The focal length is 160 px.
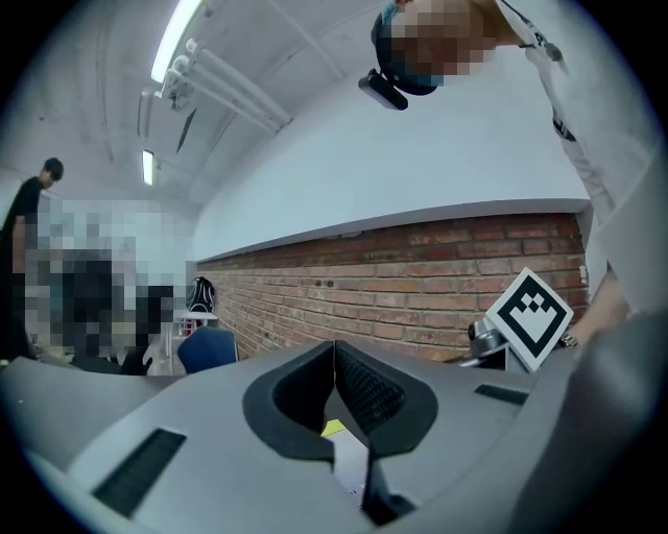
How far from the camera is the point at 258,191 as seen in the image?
1.160m

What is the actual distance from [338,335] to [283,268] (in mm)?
546

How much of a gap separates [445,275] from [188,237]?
4.635 meters

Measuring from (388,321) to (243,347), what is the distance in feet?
3.835

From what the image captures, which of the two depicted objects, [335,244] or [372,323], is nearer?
[372,323]

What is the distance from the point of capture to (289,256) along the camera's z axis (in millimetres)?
963

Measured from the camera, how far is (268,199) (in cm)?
101.1

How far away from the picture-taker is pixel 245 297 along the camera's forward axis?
46.79 inches

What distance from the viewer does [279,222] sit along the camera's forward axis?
860mm

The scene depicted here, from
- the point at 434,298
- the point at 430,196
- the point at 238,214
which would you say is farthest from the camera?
the point at 238,214

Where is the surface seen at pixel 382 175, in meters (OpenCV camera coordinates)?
(0.185, -0.344, 0.549)

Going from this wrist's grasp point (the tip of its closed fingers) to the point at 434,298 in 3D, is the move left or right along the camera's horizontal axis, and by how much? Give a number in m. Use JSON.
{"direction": "right", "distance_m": 0.344}

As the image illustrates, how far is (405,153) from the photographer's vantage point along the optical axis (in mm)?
510

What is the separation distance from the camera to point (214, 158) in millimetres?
1939

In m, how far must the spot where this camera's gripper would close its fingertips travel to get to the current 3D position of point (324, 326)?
0.656

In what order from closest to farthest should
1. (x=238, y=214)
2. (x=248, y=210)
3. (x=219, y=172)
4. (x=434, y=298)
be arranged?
1. (x=434, y=298)
2. (x=248, y=210)
3. (x=238, y=214)
4. (x=219, y=172)

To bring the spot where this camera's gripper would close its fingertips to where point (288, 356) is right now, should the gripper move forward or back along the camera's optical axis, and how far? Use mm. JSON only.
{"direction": "back", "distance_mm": 25}

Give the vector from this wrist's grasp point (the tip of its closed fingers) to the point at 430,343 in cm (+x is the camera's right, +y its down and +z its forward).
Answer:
(32.5, 22.3, 35.5)

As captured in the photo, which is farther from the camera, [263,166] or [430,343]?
[263,166]

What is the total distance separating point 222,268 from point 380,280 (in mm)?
1825

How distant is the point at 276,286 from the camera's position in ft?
3.210

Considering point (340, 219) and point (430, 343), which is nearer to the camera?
point (430, 343)

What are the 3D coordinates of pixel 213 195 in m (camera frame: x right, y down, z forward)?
(-2.441, -1.392, 2.567)

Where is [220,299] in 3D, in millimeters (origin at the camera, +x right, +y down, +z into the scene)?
(-1282, 400, 1529)

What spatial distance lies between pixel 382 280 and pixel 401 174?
1.346 feet

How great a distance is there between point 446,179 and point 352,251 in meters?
0.470

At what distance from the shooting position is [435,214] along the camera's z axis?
46.5 centimetres
